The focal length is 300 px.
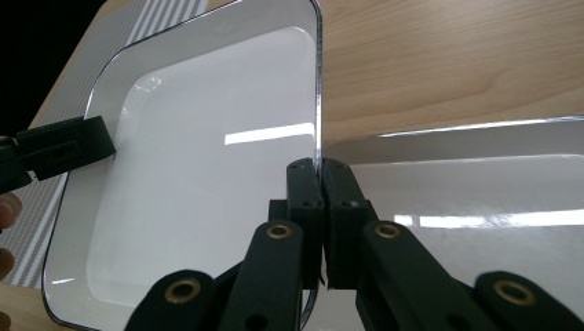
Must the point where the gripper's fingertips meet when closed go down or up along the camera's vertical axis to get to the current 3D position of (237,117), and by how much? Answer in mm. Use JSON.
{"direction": "up", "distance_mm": 33}

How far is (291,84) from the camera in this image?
154 mm

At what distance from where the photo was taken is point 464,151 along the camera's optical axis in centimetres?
14.7

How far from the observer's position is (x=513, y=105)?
0.510ft

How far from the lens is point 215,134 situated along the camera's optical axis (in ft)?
0.557

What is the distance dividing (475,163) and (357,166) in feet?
0.198

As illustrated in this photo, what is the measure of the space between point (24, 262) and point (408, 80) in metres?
0.390

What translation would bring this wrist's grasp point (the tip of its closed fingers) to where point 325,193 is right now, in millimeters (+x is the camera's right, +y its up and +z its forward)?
(1, -2, -28)

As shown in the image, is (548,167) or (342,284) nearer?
(342,284)

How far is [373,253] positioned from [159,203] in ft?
0.472

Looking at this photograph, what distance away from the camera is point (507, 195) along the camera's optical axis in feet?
0.443

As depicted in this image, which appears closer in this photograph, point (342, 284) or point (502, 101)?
point (342, 284)

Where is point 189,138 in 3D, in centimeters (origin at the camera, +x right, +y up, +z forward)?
(-6.0, 1.6, 17.7)

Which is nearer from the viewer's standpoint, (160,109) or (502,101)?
(502,101)

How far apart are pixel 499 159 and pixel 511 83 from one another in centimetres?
4.9

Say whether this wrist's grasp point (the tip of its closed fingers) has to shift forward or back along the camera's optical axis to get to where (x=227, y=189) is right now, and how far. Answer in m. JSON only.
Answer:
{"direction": "forward", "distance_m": 0.041}

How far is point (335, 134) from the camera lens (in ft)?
0.650

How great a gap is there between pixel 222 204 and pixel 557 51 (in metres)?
0.193

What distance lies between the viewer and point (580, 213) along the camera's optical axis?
12.1cm

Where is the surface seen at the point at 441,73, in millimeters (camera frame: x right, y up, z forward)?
(92, 56, 182)

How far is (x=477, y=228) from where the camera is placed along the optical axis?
0.135 m

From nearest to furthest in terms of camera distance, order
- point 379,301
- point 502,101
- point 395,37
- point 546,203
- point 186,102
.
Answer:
point 379,301, point 546,203, point 502,101, point 186,102, point 395,37

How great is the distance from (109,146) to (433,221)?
0.185 metres

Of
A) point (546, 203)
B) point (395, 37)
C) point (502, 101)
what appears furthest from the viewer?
point (395, 37)

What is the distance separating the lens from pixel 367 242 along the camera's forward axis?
0.219ft

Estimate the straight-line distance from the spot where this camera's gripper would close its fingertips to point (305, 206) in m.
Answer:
0.035

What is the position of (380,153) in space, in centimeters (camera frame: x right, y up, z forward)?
(5.0, 0.6, 16.8)
